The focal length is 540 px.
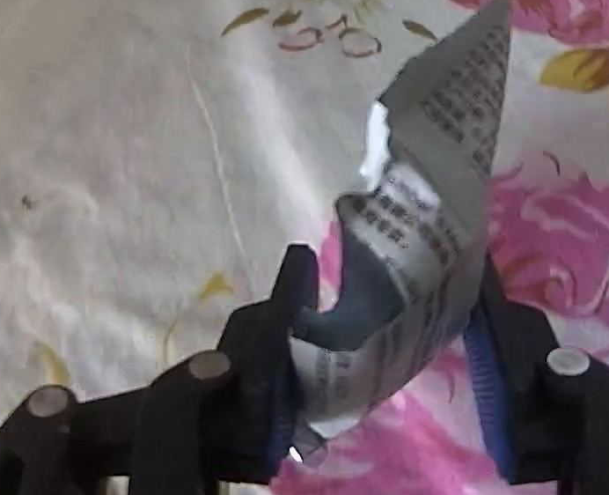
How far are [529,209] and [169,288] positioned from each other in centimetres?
11.4

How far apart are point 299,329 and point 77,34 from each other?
155 millimetres

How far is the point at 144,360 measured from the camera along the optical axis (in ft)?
0.510

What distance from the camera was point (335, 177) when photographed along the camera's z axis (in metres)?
0.166

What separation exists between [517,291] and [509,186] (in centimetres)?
3.4

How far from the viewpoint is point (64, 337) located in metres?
0.157

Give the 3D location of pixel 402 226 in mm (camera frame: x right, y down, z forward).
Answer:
(15, -3, 85)

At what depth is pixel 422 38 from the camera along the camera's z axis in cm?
17.9

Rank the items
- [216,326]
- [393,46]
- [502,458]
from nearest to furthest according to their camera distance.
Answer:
[502,458]
[216,326]
[393,46]

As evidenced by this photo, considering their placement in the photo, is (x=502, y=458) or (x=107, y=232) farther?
(x=107, y=232)

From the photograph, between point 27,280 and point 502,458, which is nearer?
point 502,458

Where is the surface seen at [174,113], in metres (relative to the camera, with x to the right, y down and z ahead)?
(-0.044, -0.043, 0.175)

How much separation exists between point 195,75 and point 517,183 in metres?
0.114

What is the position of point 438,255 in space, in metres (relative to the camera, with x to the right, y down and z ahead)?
(0.022, 0.002, 0.087)

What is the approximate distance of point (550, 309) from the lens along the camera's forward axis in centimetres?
15.3

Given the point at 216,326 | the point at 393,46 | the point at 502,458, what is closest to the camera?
the point at 502,458

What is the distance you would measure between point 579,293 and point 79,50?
7.61 inches

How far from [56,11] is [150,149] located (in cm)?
7.9

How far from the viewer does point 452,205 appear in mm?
86

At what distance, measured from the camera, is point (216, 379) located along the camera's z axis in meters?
0.083

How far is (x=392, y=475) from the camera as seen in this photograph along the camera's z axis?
14.5 cm

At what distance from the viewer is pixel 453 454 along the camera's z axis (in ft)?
0.473

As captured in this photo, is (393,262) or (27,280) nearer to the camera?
(393,262)
